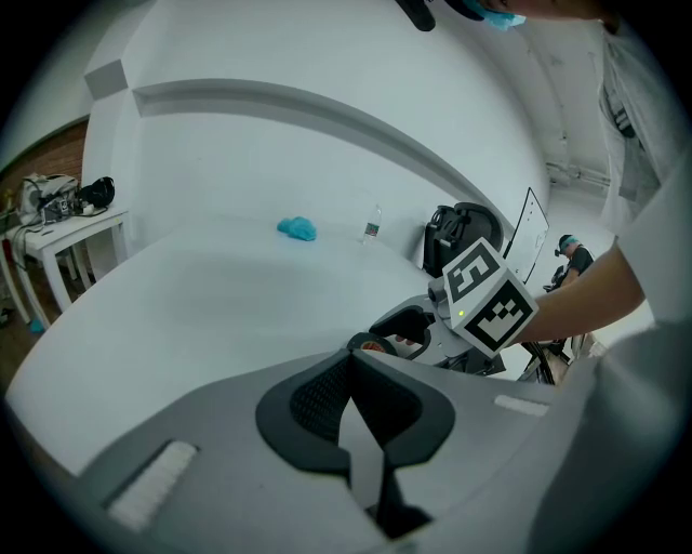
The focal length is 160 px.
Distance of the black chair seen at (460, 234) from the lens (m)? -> Roughly 0.580 m from the viewpoint.
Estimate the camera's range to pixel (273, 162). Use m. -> Its depth is about 0.770 m.
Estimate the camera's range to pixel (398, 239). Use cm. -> 125.5 cm.
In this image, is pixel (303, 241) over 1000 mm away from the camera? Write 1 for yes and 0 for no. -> 0
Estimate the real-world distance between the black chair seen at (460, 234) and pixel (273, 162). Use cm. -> 101.7 cm
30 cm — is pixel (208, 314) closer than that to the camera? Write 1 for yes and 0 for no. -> 1
